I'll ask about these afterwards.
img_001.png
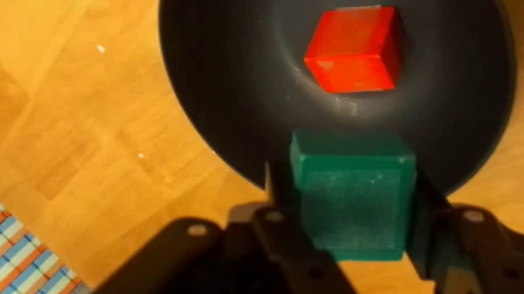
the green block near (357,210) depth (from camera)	5.7 inches.
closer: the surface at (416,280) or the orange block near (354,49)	The orange block near (354,49).
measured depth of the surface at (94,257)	23.1 inches.
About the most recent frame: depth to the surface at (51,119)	18.6 inches.
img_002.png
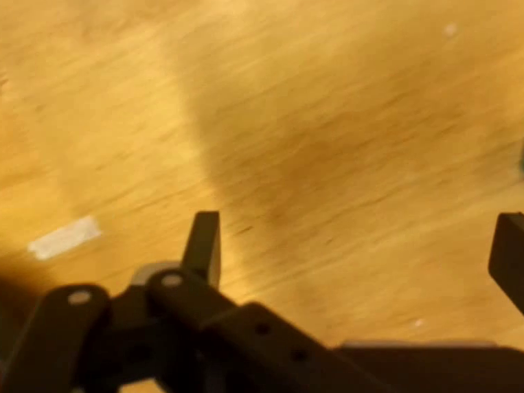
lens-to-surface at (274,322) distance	3.7 inches.
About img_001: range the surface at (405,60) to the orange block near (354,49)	1.7 inches.
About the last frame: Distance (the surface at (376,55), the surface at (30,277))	8.8 inches.
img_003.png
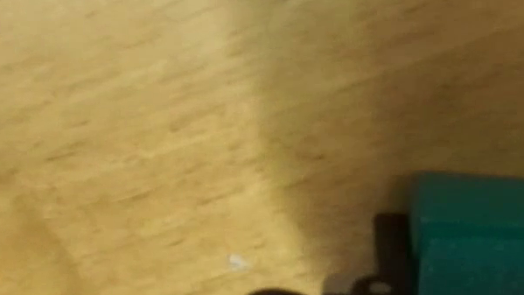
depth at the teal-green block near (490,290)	5.2 inches.
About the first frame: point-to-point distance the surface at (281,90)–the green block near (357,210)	7.0 inches.
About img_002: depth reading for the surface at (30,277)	11.4 inches.
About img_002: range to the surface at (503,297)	11.2 inches.
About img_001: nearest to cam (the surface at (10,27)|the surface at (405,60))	The surface at (405,60).
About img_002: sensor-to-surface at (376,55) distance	9.7 inches.
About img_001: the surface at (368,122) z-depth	12.1 inches.
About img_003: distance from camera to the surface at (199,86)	6.2 inches.
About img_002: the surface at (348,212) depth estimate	10.7 inches.
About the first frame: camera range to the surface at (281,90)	12.4 inches.
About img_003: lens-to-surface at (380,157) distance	6.1 inches.
